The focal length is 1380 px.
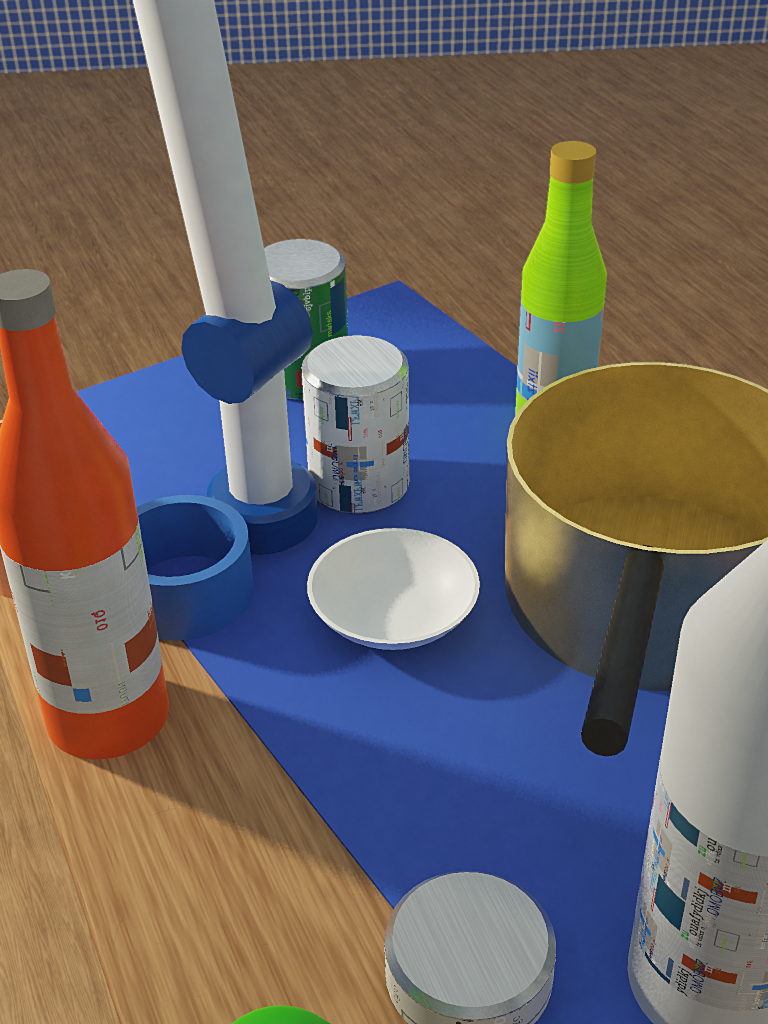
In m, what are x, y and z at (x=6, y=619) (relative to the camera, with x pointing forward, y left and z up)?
(0.925, 0.252, -0.072)

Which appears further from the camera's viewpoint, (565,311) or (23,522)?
(565,311)

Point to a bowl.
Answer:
[393,587]

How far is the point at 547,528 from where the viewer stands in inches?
32.50

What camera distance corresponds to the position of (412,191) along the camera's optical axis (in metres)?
3.22

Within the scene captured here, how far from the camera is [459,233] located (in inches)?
120.21

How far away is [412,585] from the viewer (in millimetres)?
934

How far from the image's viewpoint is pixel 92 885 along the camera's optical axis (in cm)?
75.8

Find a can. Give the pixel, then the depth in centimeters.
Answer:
[357,423], 94.5 centimeters

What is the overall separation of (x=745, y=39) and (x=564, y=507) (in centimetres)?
331.4

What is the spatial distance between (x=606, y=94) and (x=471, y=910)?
3264mm

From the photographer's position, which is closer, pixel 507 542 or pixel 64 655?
pixel 64 655

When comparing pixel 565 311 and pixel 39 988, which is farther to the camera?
pixel 39 988

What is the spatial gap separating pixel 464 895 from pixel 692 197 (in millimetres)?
2713

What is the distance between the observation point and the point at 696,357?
104.16 inches

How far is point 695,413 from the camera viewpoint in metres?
0.95

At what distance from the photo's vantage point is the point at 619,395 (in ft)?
3.12

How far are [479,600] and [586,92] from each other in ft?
9.86

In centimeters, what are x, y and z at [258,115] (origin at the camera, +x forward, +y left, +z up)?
(357.5, 32.4, 102.5)
